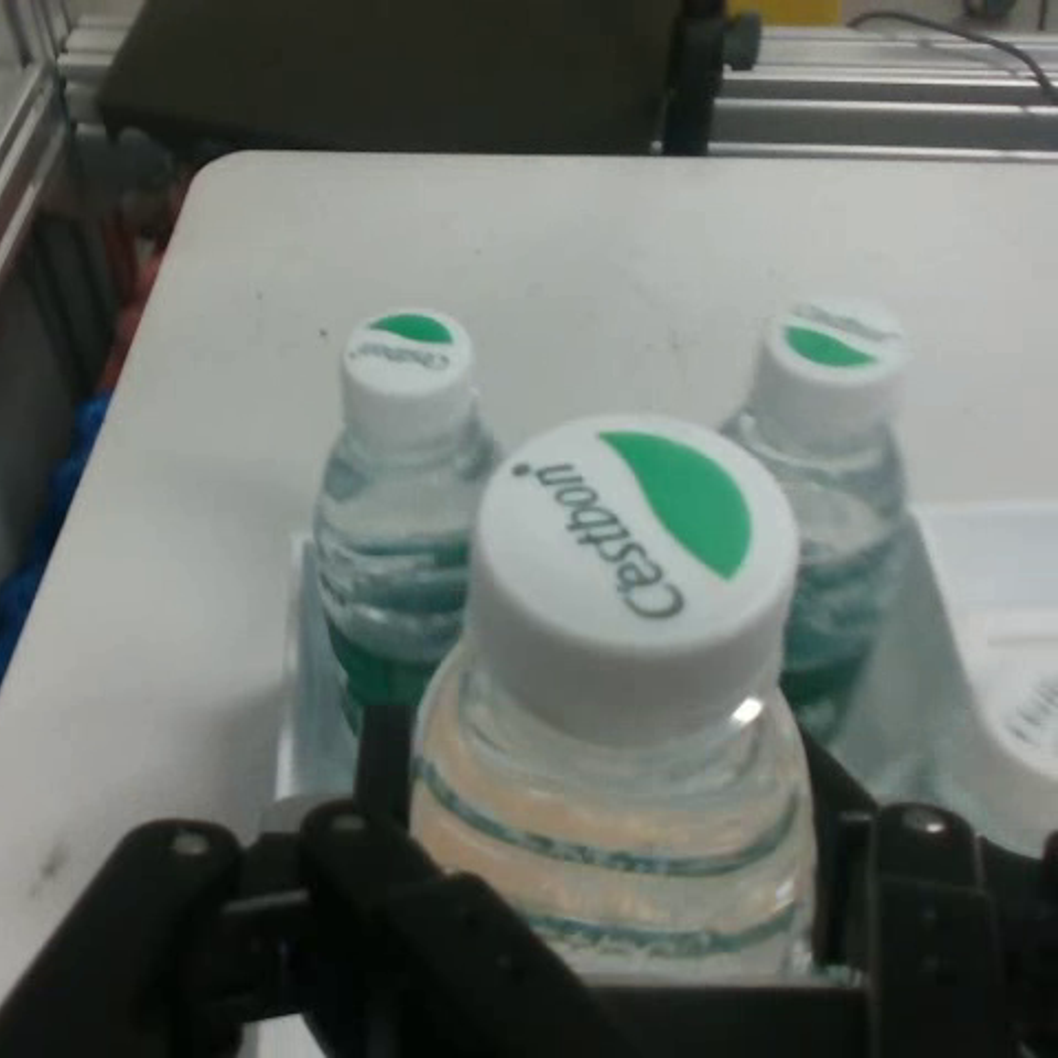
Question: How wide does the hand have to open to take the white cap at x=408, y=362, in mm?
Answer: approx. 30 millimeters

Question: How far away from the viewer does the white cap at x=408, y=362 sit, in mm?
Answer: approx. 313 millimeters

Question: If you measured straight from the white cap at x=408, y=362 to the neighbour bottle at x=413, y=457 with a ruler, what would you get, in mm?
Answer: approx. 25 millimeters

